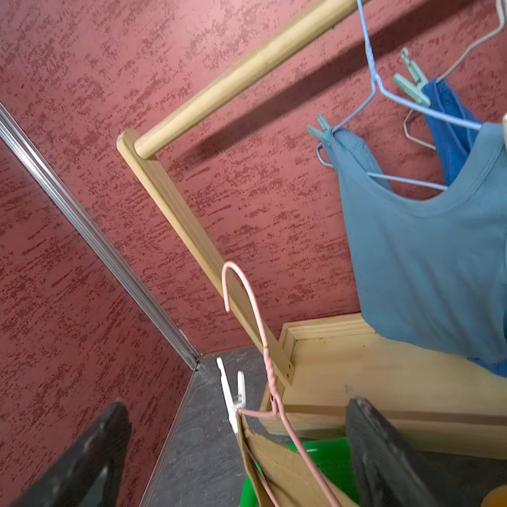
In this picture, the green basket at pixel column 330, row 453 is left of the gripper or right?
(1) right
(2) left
(1)
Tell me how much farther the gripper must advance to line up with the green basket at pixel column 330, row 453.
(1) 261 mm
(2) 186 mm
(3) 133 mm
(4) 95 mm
(2)
